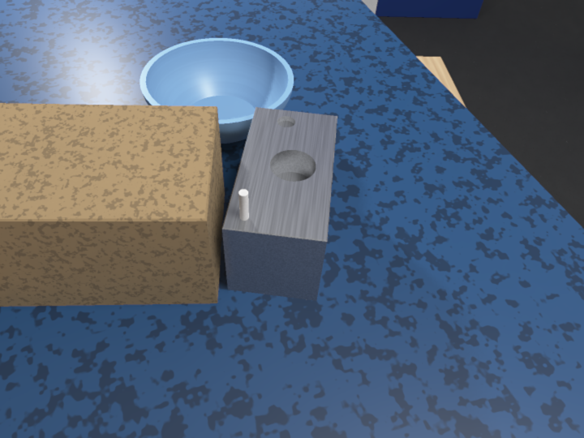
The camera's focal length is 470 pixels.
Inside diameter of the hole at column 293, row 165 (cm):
2.5
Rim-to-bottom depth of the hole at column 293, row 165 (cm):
1.7
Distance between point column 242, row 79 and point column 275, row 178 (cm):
15.2
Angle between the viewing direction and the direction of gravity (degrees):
41
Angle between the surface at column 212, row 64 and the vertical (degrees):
32
